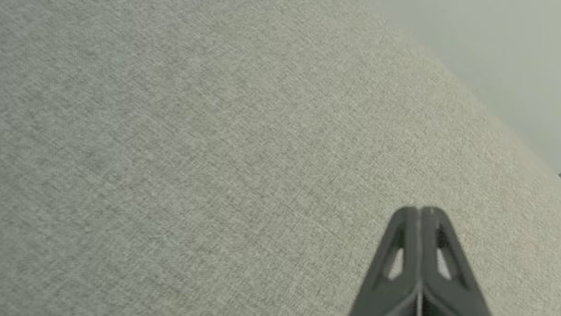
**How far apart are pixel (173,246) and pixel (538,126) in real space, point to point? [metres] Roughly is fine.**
Around 0.69 m

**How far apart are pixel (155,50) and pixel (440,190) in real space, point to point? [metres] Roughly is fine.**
Around 0.17 m

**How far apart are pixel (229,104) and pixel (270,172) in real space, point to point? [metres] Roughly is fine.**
Around 0.04 m

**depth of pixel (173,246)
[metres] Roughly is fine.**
Around 0.18 m

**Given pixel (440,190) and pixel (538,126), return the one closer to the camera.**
Pixel (440,190)

